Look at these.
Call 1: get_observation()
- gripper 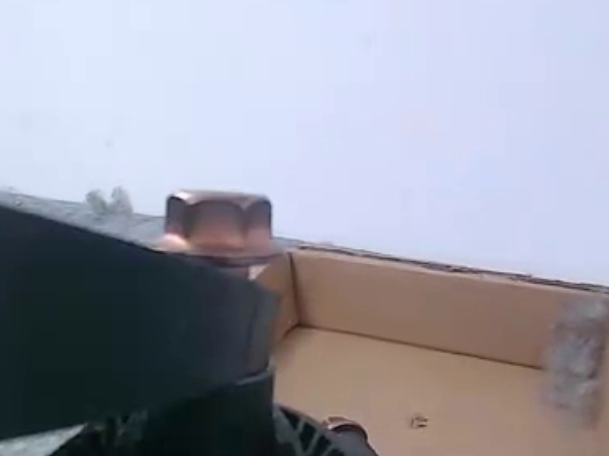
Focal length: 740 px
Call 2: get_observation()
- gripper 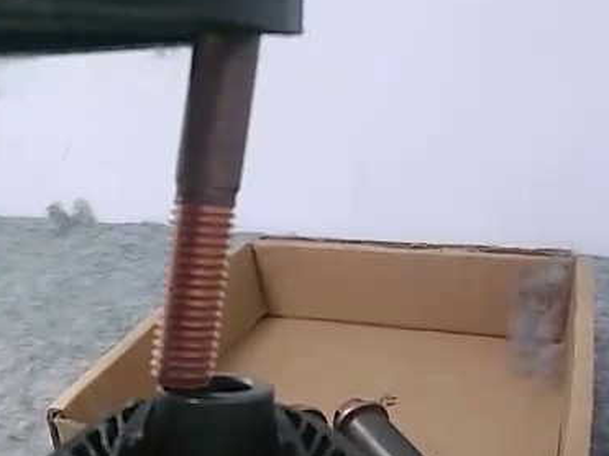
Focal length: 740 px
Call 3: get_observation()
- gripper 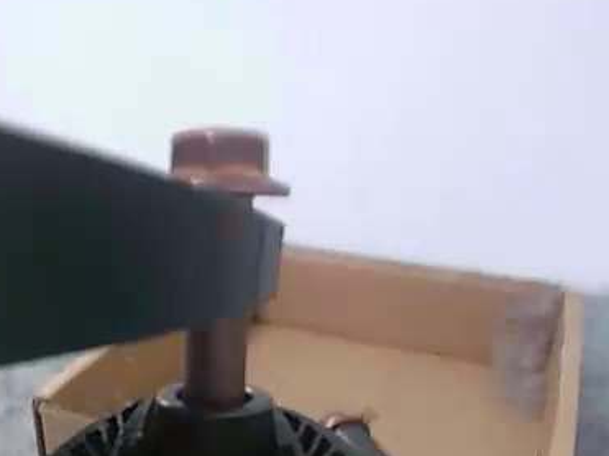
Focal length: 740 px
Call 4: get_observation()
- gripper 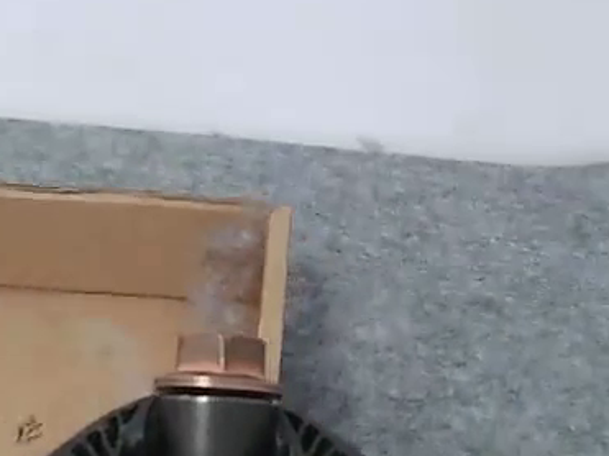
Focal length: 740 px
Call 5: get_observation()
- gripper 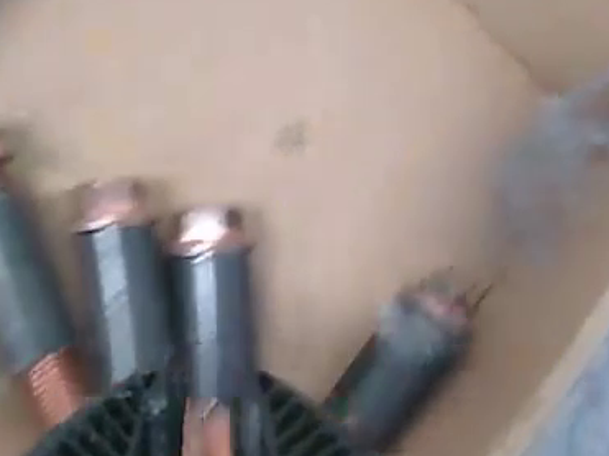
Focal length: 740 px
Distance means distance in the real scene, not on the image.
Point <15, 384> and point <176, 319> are 35 mm apart.
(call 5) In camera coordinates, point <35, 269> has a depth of 142 mm.
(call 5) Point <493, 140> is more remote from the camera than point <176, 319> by 31 mm.
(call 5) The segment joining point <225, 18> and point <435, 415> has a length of 101 mm.
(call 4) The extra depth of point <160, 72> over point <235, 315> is 115 mm.
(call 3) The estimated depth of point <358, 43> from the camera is 419 mm.
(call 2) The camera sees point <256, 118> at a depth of 454 mm.
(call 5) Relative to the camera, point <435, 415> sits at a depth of 167 mm.
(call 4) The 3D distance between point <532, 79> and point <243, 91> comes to 121 mm.
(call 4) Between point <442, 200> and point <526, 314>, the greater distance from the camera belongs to point <442, 200>.
